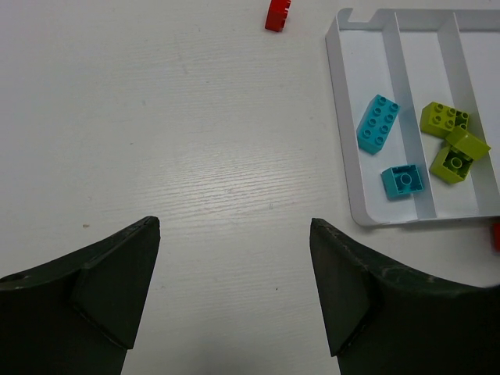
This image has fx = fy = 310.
Q: If the long cyan brick at pixel (376, 122) and the lime bricks at pixel (453, 160) were both pushed rightward across the camera's view, which of the lime bricks at pixel (453, 160) or the long cyan brick at pixel (376, 122) would be in the lead? Answer in JSON.
A: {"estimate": "the lime bricks"}
Q: In a mirrored copy of this image, which would be further right, the long cyan brick at pixel (376, 122) or the lime bricks at pixel (453, 160)? Answer in JSON.
A: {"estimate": "the long cyan brick"}
Q: Scanning upward from the bottom edge of the image, which of the small cyan brick at pixel (404, 180) or the long cyan brick at pixel (376, 122) do you hit first? Answer in JSON.
A: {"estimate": "the small cyan brick"}
